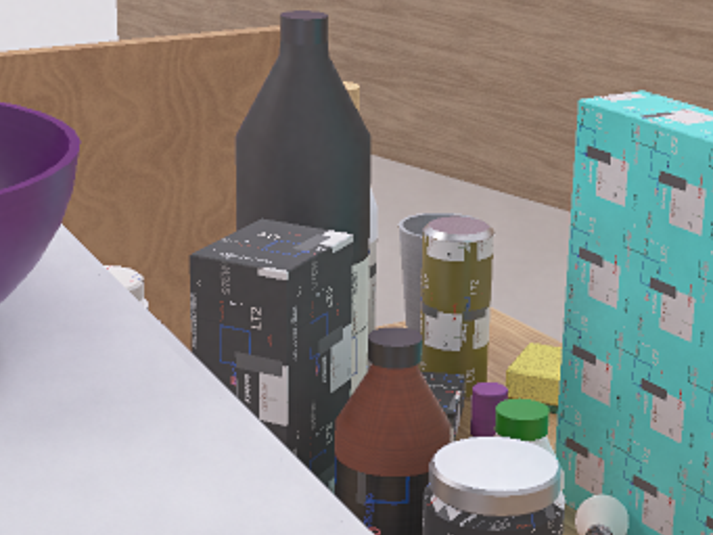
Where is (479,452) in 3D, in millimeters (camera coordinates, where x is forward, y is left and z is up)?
(848, -64, -96)

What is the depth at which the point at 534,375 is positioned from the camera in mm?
1224

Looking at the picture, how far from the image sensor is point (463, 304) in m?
1.216

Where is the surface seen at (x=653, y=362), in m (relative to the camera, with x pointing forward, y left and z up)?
(0.989, -0.180, -0.058)

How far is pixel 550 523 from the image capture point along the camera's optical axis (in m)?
0.820

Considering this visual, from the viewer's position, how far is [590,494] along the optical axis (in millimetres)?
1061

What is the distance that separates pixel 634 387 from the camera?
3.305 ft

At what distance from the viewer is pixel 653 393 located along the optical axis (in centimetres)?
99.3

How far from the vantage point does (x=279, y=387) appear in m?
0.905

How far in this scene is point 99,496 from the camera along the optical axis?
1.283ft

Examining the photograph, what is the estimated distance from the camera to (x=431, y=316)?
4.026 ft
